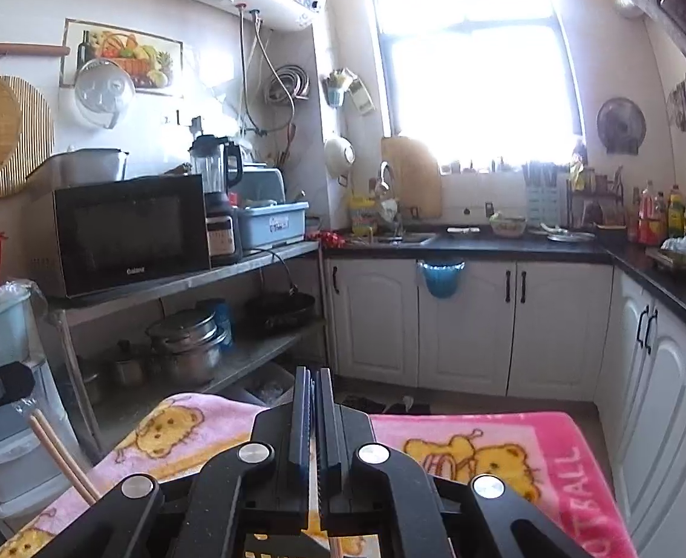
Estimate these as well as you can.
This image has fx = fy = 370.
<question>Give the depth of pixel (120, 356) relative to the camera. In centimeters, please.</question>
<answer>Approx. 104.7 centimeters</answer>
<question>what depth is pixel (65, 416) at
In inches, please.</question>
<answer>Approx. 27.0 inches</answer>
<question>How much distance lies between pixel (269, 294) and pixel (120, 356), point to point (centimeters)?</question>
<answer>Approx. 87.0 centimeters</answer>
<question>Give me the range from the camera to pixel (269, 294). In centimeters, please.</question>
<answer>Approx. 181.6 centimeters</answer>
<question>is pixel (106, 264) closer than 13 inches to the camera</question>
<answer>No</answer>
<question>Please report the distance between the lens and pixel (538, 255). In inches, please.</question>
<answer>Approx. 50.8 inches</answer>
